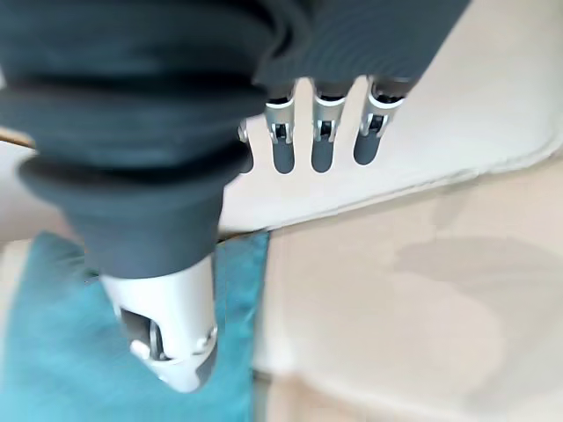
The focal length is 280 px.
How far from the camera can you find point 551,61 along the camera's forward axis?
14.5 cm

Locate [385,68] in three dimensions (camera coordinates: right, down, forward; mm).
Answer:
(29, -38, 68)

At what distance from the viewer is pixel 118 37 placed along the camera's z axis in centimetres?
3.8

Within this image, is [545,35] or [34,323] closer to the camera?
[545,35]

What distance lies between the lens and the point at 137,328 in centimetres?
6.7

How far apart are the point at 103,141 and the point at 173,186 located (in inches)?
0.51

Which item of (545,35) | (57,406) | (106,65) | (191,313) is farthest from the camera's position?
(57,406)

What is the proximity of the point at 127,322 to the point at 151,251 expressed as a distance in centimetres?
2.2

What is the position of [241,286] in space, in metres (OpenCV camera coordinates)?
(-0.037, 0.083, 0.373)

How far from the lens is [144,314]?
0.065 meters

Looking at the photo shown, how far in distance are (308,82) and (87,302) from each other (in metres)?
0.344

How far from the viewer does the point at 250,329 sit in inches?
14.28

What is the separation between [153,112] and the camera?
0.044 meters

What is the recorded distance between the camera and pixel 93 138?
0.045 meters

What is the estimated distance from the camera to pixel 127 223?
0.174 feet

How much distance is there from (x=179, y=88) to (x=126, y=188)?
0.76 inches

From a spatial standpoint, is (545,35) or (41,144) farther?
(545,35)

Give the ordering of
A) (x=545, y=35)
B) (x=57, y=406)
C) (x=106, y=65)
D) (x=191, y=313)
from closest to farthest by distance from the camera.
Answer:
(x=106, y=65)
(x=191, y=313)
(x=545, y=35)
(x=57, y=406)

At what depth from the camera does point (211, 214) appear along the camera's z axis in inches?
2.50

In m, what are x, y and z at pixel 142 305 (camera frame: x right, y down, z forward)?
(-0.029, 0.019, 0.064)

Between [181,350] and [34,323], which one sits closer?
[181,350]

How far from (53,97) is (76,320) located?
37.6 centimetres
